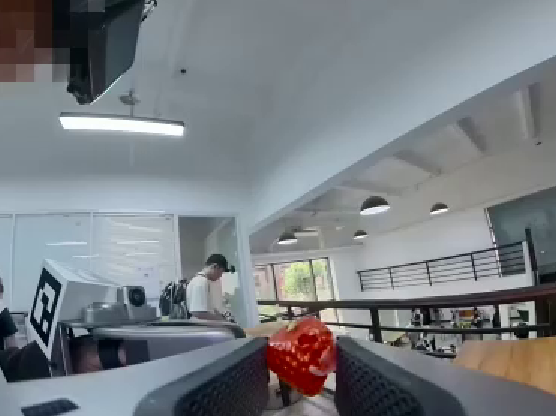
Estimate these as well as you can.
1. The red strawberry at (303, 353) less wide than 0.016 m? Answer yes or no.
no
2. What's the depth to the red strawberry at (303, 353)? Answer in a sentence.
The distance between the camera and the red strawberry at (303, 353) comes out to 0.095 m.
